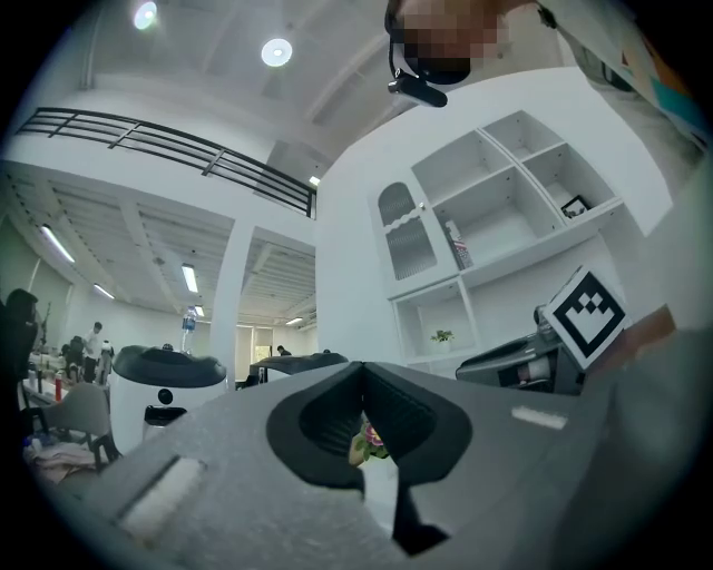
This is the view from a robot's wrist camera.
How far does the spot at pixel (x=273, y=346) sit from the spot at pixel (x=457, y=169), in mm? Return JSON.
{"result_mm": 6263}

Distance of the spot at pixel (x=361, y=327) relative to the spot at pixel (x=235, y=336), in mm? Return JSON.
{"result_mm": 999}

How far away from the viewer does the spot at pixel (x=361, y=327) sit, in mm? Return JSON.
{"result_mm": 1186}

